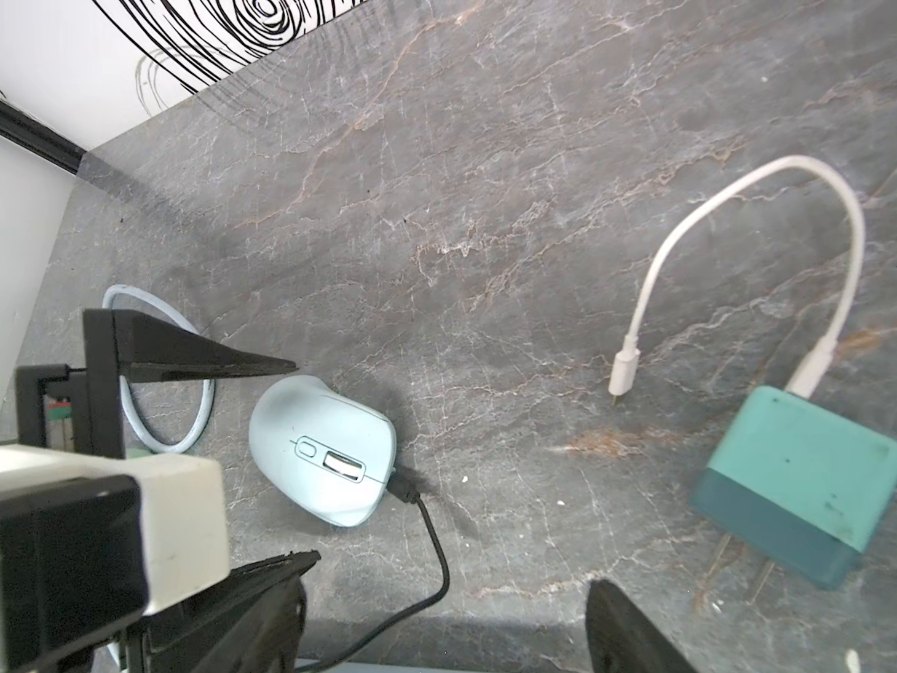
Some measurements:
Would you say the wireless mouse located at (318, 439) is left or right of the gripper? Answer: left
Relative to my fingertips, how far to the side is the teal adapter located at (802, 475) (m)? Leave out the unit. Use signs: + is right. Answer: 0.108
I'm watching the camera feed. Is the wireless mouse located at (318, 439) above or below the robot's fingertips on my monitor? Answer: above
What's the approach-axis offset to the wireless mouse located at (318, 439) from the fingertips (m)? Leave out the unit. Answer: 0.110
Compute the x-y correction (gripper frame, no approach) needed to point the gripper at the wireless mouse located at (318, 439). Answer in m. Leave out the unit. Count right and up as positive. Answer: [-0.065, -0.037]
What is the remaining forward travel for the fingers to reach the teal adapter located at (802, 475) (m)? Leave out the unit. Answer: 0.037
